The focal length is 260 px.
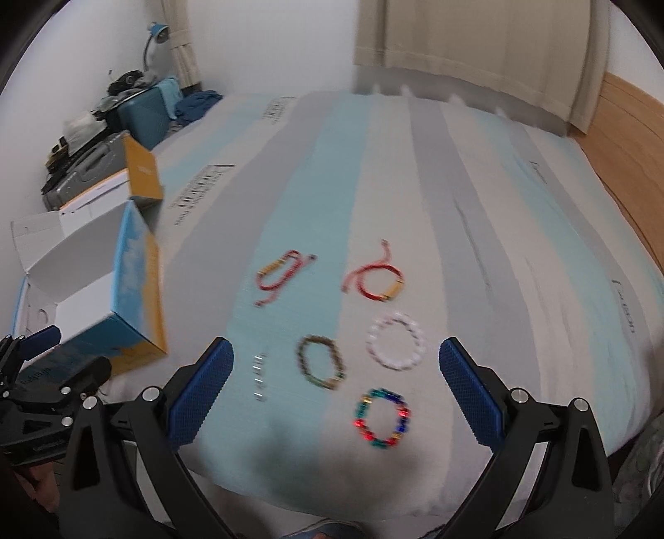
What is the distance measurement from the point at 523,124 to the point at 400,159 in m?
0.900

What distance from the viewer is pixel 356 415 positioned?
0.245m

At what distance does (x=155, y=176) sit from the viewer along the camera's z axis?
1.488 feet

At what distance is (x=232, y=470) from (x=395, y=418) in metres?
0.198

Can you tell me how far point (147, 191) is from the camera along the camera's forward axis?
15.17 inches

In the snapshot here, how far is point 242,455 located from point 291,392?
0.099m

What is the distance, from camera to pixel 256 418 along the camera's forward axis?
241 millimetres

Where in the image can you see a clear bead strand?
(258, 377)

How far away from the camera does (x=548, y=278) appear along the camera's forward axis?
353mm

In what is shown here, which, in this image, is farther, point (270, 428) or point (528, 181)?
point (528, 181)

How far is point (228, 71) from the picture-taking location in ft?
2.980

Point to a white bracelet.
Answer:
[396, 342]

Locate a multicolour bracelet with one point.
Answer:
(382, 417)

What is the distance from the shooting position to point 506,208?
1.598ft

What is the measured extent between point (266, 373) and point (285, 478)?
0.127m

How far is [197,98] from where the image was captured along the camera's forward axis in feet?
2.927

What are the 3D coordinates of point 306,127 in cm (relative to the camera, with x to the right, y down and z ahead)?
(-10.9, -47.4, 74.7)

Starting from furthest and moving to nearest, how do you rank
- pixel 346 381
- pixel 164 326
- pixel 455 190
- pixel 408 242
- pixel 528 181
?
pixel 528 181
pixel 455 190
pixel 408 242
pixel 164 326
pixel 346 381

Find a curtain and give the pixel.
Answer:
(477,42)

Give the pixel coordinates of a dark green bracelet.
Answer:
(320, 363)

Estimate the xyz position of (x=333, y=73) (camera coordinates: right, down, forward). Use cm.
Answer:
(-2.5, -91.1, 92.7)

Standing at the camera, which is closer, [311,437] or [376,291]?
[311,437]
